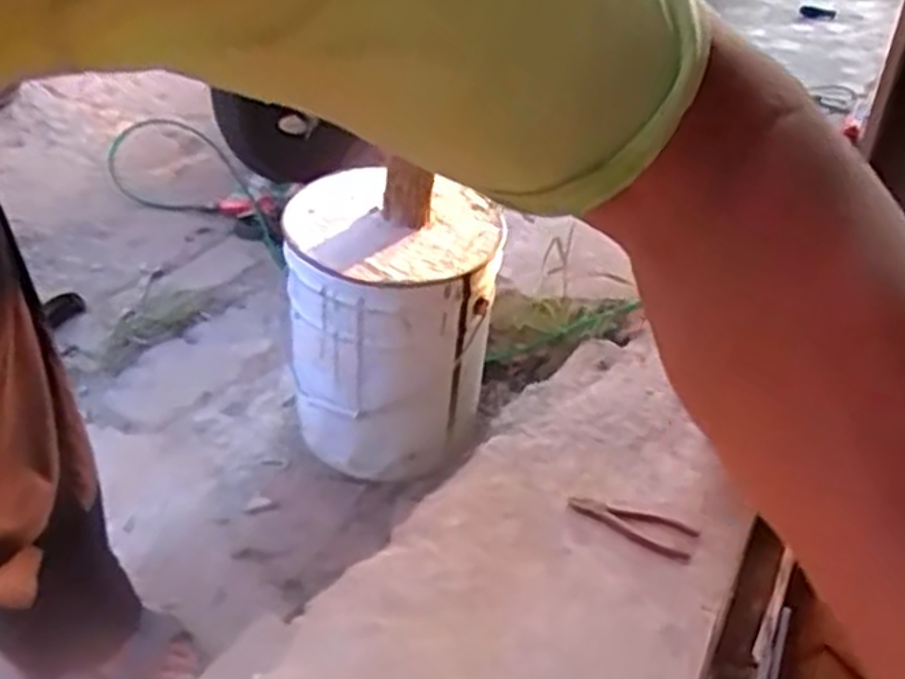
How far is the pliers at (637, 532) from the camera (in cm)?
110.6
